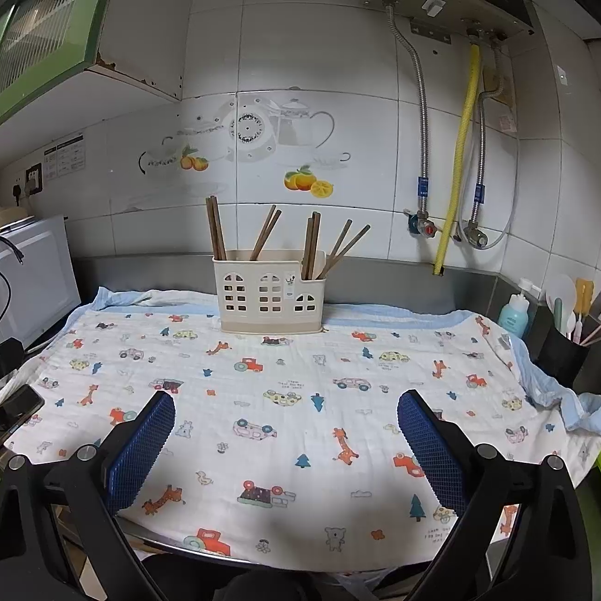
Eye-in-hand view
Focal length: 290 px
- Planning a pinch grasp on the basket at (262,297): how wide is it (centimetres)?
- About 18.9 cm.
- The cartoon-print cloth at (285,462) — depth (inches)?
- About 11.4 in.
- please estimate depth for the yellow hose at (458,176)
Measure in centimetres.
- About 45.1 cm.
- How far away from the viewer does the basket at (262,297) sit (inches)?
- About 19.5 in.
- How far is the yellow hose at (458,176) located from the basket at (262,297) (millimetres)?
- About 468 mm.
